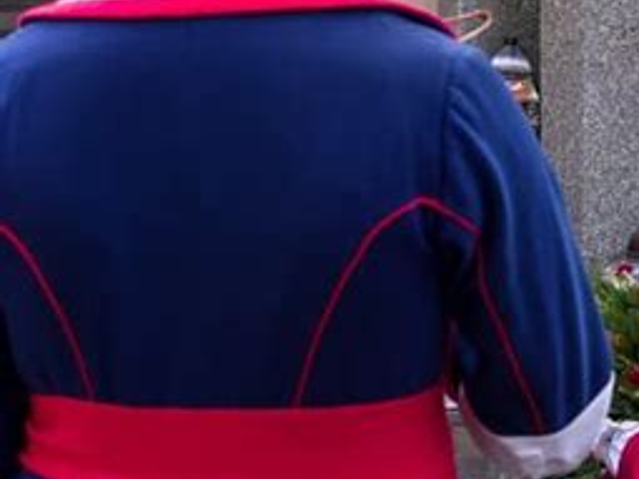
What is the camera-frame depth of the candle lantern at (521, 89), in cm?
628.1
